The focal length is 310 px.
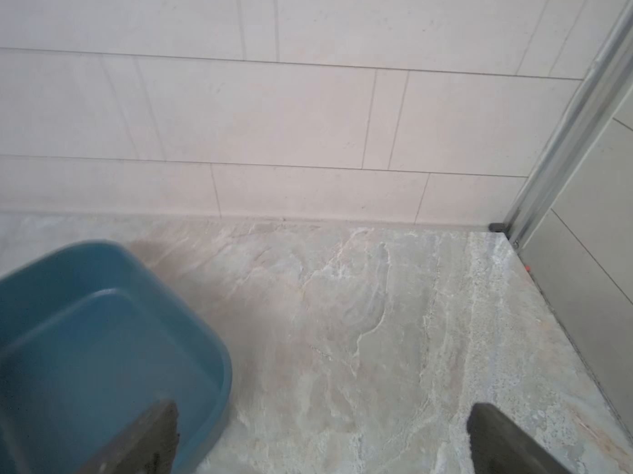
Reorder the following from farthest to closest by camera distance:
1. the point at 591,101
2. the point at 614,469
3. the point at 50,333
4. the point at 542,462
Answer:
the point at 591,101
the point at 50,333
the point at 614,469
the point at 542,462

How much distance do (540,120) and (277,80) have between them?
0.331 metres

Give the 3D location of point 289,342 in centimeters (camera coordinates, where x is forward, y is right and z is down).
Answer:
(32.3, -2.9, 10.4)

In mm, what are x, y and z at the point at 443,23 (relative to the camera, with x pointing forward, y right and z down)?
(323, 134, -209)

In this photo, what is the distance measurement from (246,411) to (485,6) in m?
0.437

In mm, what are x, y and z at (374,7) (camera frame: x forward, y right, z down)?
(315, 60, -219)

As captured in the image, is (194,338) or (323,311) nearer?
(194,338)

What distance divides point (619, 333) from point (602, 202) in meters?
0.139

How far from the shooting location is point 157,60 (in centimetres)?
34.3

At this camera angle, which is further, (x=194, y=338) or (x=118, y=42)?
(x=118, y=42)

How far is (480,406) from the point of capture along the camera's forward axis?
0.293 feet

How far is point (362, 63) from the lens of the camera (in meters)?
0.347

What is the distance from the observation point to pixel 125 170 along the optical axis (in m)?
0.421

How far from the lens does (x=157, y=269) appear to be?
15.39 inches

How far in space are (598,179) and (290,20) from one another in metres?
0.392

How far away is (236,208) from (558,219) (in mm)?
457

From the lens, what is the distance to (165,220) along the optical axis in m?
0.449

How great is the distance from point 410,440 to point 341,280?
173mm

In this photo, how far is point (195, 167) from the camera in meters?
0.423

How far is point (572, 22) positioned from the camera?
0.318 m

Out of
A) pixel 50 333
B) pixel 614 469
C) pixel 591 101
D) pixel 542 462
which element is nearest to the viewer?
pixel 542 462

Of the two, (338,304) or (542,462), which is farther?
(338,304)

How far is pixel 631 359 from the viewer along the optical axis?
314mm
